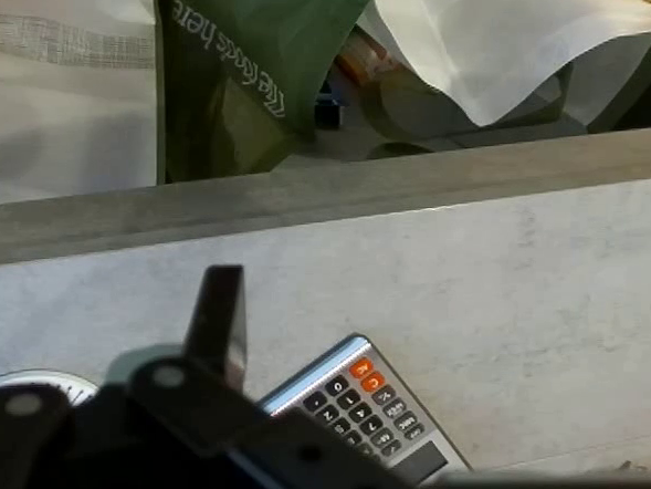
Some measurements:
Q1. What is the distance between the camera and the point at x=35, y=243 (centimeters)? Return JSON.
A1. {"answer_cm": 43.5}

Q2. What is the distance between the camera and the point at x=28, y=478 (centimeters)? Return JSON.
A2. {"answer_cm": 9.4}

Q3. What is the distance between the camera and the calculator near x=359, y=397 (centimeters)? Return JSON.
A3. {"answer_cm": 51.2}

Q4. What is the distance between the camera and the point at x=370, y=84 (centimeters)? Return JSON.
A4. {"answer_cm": 99.7}

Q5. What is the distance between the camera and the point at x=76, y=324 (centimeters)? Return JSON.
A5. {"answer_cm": 44.4}

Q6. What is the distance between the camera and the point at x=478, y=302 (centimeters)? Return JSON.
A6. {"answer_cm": 52.0}

